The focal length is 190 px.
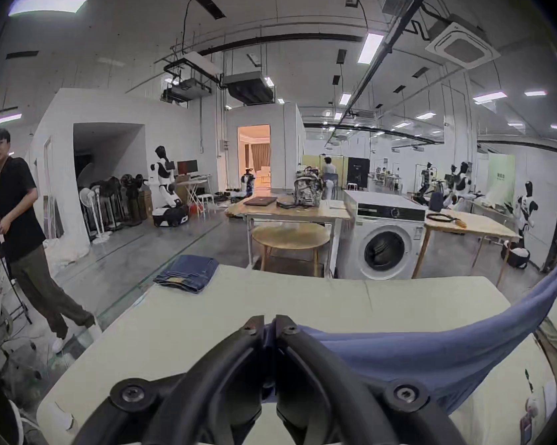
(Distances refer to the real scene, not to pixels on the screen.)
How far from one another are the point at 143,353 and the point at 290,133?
632.6 centimetres

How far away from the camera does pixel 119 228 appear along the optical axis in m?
3.156

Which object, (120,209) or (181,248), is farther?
(120,209)

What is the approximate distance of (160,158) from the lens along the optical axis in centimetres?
293.3

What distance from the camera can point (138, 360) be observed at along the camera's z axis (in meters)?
0.365

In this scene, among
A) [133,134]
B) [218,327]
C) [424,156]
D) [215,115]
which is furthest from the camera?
[424,156]

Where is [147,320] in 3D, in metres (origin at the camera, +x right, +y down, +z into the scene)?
(-0.488, 0.364, 0.525)

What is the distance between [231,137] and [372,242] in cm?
600.7

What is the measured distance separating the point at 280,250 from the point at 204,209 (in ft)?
8.791

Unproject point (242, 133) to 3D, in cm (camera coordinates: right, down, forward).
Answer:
(-125.8, -320.6, 621.5)

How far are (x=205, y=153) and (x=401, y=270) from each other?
5946mm

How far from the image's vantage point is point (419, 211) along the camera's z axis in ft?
3.881

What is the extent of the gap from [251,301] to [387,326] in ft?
1.806

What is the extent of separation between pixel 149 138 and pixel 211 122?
84.66 inches

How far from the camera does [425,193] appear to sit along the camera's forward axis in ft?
17.332

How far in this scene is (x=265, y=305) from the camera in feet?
2.284

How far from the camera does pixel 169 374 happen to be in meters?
0.355

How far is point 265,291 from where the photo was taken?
0.785 m

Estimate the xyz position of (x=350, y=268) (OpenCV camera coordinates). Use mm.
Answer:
(579, 365, 1421)

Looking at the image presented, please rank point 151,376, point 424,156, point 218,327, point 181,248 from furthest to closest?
point 424,156 > point 181,248 > point 218,327 > point 151,376

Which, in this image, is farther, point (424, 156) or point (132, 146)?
point (424, 156)

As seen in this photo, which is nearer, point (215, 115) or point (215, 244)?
point (215, 244)

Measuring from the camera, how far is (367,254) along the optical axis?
4.557 feet
